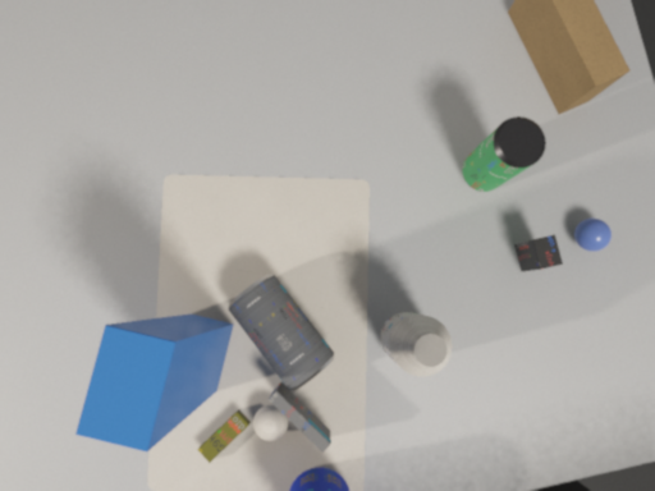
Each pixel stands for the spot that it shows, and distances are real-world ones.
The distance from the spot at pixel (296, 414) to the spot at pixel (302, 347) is 7.3 centimeters.
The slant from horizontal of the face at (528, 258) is 90°.
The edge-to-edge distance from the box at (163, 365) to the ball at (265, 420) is 5.4 centimeters.
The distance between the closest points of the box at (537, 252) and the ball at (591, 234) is 4.1 centimeters.
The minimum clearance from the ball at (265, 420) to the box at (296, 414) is 0.5 centimeters.
